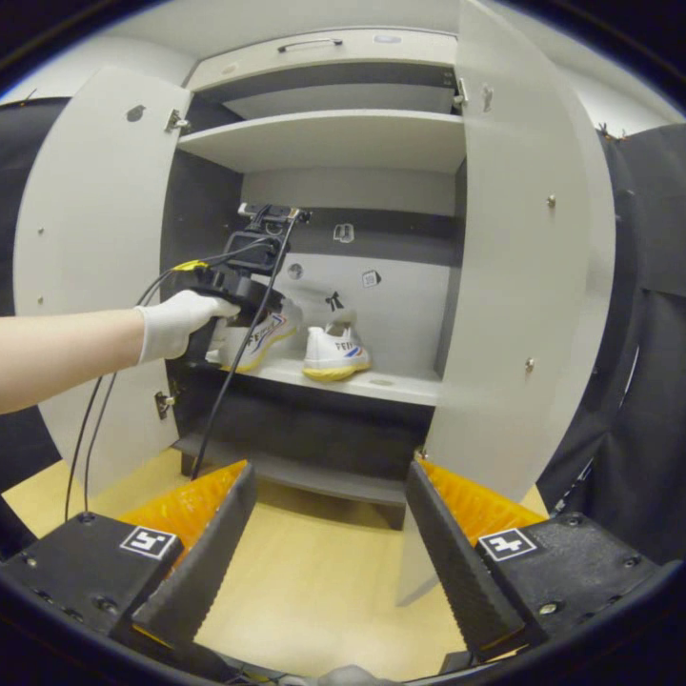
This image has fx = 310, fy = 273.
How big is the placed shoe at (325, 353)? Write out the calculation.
Actual size ≈ 9.2 cm
Edge pixels: (303, 361), (361, 342)
Size in pixels = √((361 − 303)² + (361 − 342)²) = 61 px
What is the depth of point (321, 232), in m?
0.626
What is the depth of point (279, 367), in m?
0.467
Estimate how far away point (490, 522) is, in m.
0.083
